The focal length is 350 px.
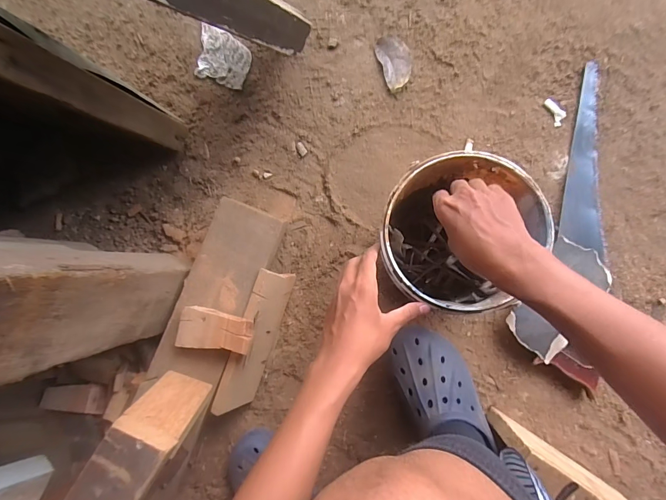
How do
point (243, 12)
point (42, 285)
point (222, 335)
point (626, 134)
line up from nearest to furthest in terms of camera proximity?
point (42, 285) → point (243, 12) → point (222, 335) → point (626, 134)

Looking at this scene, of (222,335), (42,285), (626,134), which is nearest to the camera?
(42,285)

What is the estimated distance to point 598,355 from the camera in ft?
0.882

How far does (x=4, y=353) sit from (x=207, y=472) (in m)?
0.418

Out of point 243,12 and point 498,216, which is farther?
point 243,12

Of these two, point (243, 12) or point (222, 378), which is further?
point (222, 378)

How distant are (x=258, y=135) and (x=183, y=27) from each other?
24.6 centimetres

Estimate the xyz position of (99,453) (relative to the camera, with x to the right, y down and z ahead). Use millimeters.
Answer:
(-242, 211, 363)

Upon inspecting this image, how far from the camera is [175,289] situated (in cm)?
54.3

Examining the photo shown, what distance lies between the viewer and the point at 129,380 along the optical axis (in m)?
0.575

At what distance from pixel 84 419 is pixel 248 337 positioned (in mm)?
360

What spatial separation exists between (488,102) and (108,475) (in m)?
0.710

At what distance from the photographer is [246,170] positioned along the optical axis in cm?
62.8

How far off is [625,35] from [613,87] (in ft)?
0.273

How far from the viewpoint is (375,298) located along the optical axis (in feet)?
1.204

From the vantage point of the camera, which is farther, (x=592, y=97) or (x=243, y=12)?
(x=592, y=97)

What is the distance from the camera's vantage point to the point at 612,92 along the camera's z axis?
55.4cm

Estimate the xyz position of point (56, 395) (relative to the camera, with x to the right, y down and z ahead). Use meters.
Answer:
(-0.467, 0.244, 0.592)

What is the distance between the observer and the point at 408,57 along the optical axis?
591 mm

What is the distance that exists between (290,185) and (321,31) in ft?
0.898

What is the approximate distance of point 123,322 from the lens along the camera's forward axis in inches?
17.59

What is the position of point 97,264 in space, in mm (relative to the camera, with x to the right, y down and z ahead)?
(-260, 16, 388)

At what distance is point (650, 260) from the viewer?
1.758 feet
